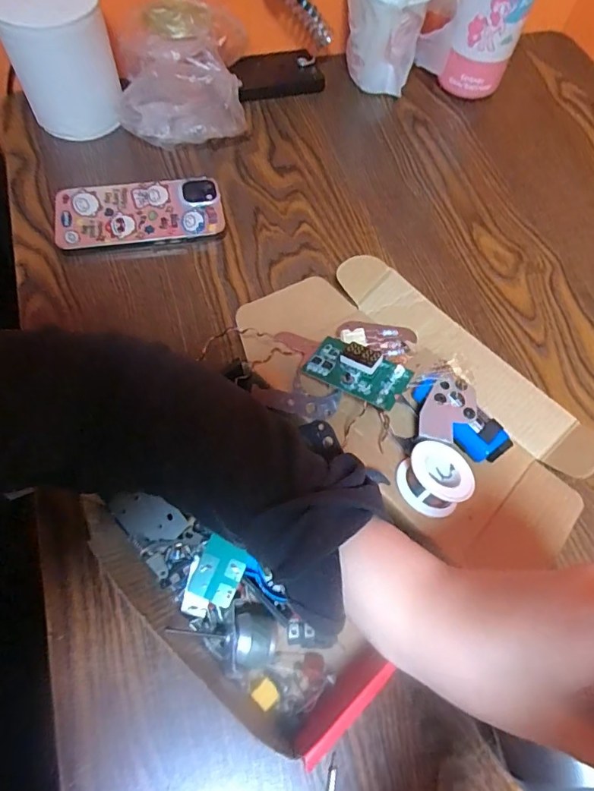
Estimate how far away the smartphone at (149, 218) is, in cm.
44.9
